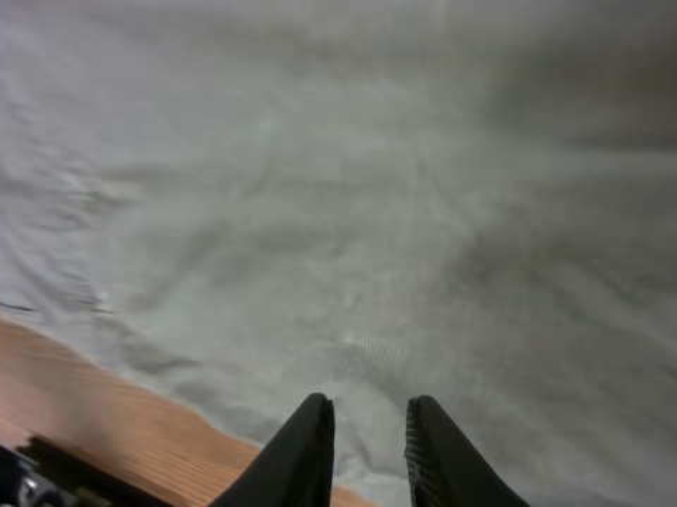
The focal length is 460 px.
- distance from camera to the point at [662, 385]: 14 cm.
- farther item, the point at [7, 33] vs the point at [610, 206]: The point at [7, 33].
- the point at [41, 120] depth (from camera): 25 cm.
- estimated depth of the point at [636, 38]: 11 cm.
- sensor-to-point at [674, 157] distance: 11 cm.
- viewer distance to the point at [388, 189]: 16 cm.
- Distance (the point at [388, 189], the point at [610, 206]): 7 cm.
